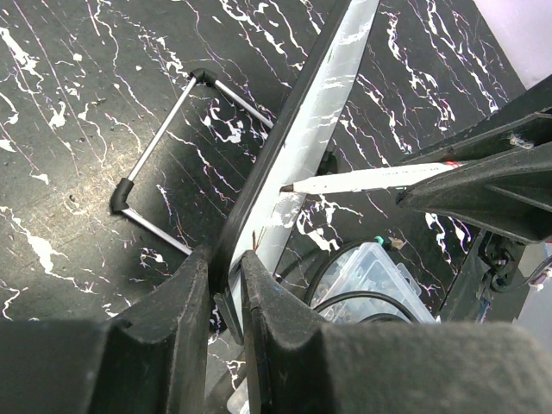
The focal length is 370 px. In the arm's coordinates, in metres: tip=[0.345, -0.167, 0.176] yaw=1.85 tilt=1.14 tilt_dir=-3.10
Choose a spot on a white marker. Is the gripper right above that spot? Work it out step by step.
White marker: pixel (373, 178)
Spot straight below the gripper: (132, 270)
Error right in the picture ≈ 0.066 m
Error up in the picture ≈ 0.036 m
Picture right, in the arm's axes = (cos(yaw), sin(yaw)) = (cos(1.85), sin(1.85)) = (-0.276, 0.961)
Picture up, in the arm's axes = (-sin(yaw), cos(yaw)) = (-0.961, -0.276)
Move = error right × picture right + error up × picture up = 0.066 × (-0.276, 0.961) + 0.036 × (-0.961, -0.276) = (-0.053, 0.053) m
New position = tip + move = (0.345, -0.167) + (-0.053, 0.053) = (0.292, -0.114) m
Distance to move = √((-0.053)² + 0.053²) = 0.075 m
Lined up (within 0.02 m)? 0.075 ≥ 0.02, so no
